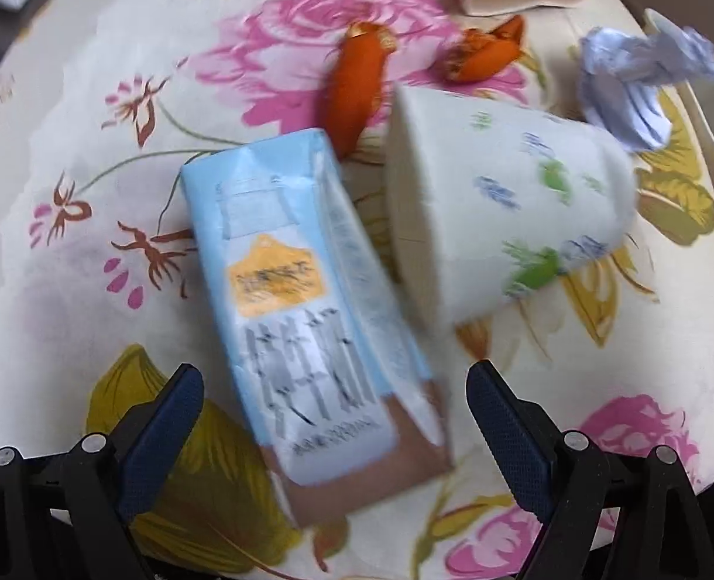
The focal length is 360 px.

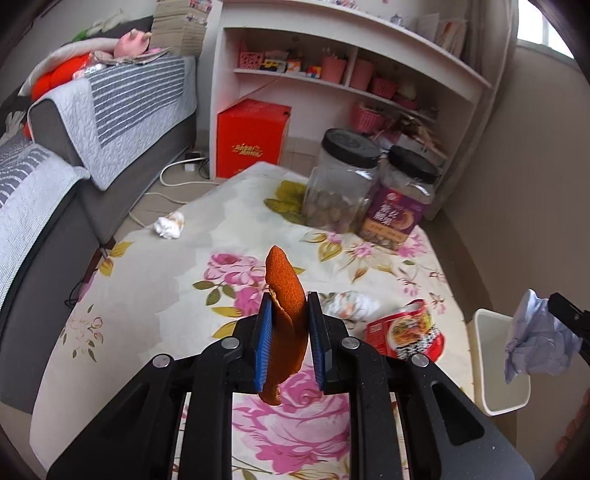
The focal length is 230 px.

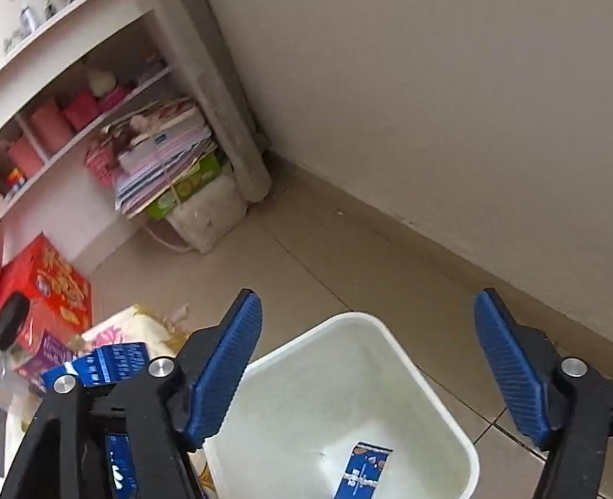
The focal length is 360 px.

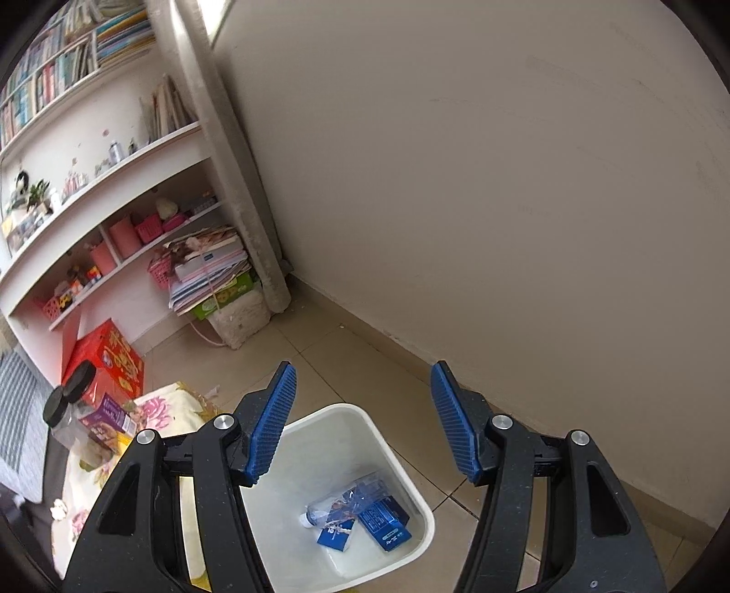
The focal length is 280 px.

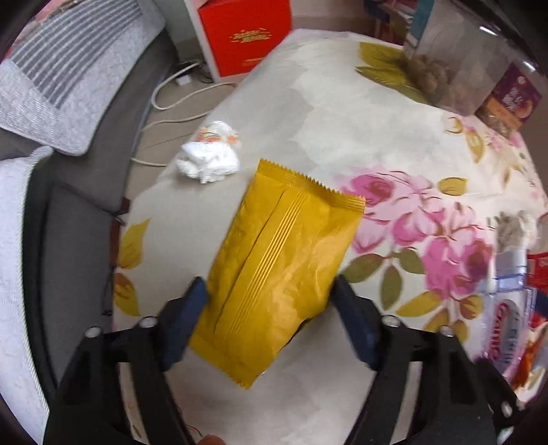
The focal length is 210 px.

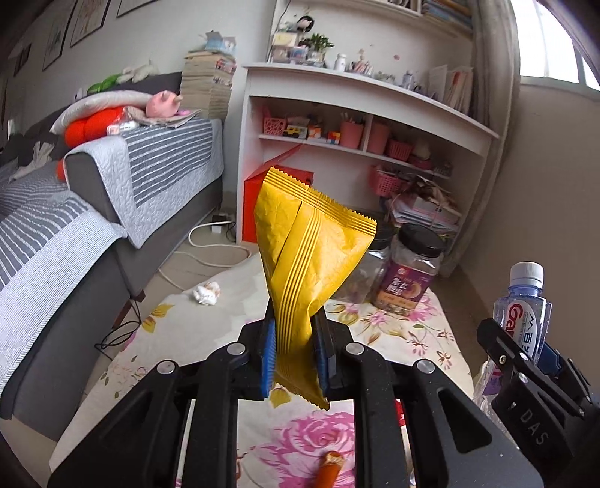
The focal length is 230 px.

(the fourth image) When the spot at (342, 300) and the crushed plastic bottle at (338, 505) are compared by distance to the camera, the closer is the crushed plastic bottle at (338, 505).
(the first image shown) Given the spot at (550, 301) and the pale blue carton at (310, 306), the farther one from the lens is the spot at (550, 301).
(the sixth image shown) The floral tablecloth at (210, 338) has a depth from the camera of 33.5 cm.
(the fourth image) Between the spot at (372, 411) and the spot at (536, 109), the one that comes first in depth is the spot at (536, 109).
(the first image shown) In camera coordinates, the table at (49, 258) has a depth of 12.6 cm.
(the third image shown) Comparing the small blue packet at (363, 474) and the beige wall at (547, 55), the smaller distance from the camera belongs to the beige wall.
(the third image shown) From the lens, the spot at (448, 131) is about 38.9 cm away.
